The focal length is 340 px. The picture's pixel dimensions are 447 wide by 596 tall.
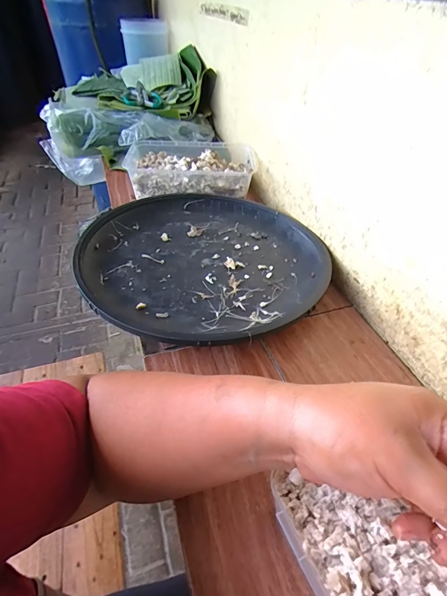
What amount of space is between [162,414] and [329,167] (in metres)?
0.430

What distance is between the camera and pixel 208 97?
87.7 cm

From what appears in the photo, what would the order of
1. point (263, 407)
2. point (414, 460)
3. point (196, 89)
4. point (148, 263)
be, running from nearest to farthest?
1. point (414, 460)
2. point (263, 407)
3. point (148, 263)
4. point (196, 89)

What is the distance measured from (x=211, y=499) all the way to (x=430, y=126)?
1.369 feet

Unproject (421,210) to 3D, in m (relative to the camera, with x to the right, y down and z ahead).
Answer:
(0.217, -0.096, 0.372)

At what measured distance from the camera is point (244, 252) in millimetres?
557

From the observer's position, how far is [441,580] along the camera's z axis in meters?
0.197

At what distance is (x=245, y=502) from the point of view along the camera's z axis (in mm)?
305

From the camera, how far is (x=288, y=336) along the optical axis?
0.453m

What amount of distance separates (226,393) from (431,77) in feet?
1.163

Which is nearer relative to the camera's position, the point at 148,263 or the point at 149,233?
the point at 148,263

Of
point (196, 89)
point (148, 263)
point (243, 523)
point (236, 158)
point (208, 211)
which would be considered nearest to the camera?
point (243, 523)

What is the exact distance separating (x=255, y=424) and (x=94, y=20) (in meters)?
1.366

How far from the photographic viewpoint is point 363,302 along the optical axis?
1.590 ft

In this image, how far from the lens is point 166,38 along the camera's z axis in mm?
1184

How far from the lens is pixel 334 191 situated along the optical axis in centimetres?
50.5

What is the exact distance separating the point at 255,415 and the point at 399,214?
31.6cm

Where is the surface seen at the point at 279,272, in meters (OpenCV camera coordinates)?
(0.086, -0.039, 0.518)

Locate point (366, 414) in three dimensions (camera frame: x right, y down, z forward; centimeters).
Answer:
(7.7, 6.3, 18.3)

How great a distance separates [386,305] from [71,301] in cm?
141.6

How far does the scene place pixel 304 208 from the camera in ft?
1.919

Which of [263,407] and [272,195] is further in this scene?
[272,195]

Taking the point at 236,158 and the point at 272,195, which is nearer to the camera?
the point at 272,195
